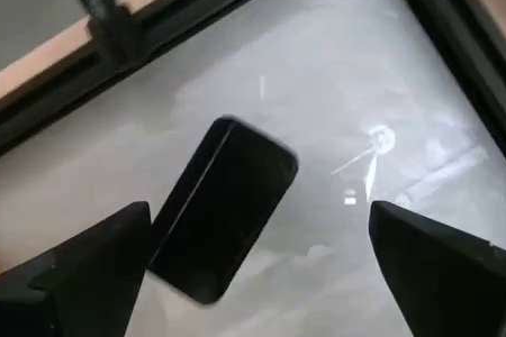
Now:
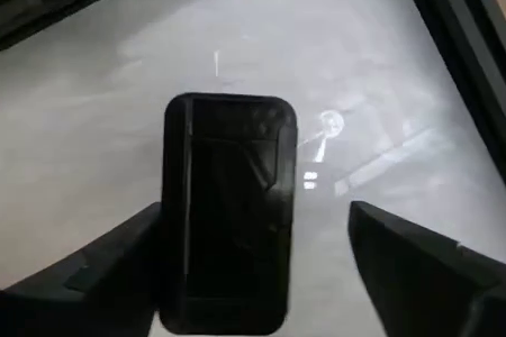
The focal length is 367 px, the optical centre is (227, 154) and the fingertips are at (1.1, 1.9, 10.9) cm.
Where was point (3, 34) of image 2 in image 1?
[86, 92]
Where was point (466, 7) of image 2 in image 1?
[473, 40]
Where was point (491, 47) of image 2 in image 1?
[502, 74]
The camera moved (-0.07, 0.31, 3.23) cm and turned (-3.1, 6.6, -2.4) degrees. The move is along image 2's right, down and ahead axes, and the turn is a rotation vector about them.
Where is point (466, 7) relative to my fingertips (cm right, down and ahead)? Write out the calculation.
Match in image 1: (473, 40)
Lens distortion: small
Without the rotation = (473, 40) rotated by (3.1, -6.6, 2.4) degrees = (424, 35)
Parallax in x = 424 - 466 = -42 px
Pixels from centre = 424 - 227 = 197 px
Depth = (focal length * move right - pixels from centre * move ahead) / parallax = (367 * (-0.07) - 197 * 3.23) / (-42) = (-25.69 - 636.31) / (-42) = -662 / (-42) = 15.8 cm
Right of the camera = (x - centre x) * depth / focal length = (466 - 227) * 15.8 / 367 = 10.3 cm
Down from the camera = (y - centre y) * depth / focal length = (7 - 154) * 15.8 / 367 = -6.3 cm
Offset = (right, down, depth) - fingertips = (10.3, -6.3, 15.8) - (1.1, 1.9, 10.9) = (9.2, -8.2, 4.9) cm
Between the fingers? no
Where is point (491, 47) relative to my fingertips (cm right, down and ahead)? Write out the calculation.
Match in image 1: (502, 74)
Lens distortion: small
Without the rotation = (502, 74) rotated by (3.1, -6.6, 2.4) degrees = (447, 70)
Parallax in x = 447 - 491 = -44 px
Pixels from centre = 447 - 227 = 220 px
Depth = (focal length * move right - pixels from centre * move ahead) / parallax = (367 * (-0.07) - 220 * 3.23) / (-44) = (-25.69 - 710.6) / (-44) = -736.29 / (-44) = 16.7 cm
Right of the camera: about 12.2 cm
Down from the camera: about -5.0 cm
Offset = (right, down, depth) - fingertips = (12.2, -5.0, 16.7) - (1.1, 1.9, 10.9) = (11.1, -6.9, 5.8) cm
Between the fingers? no
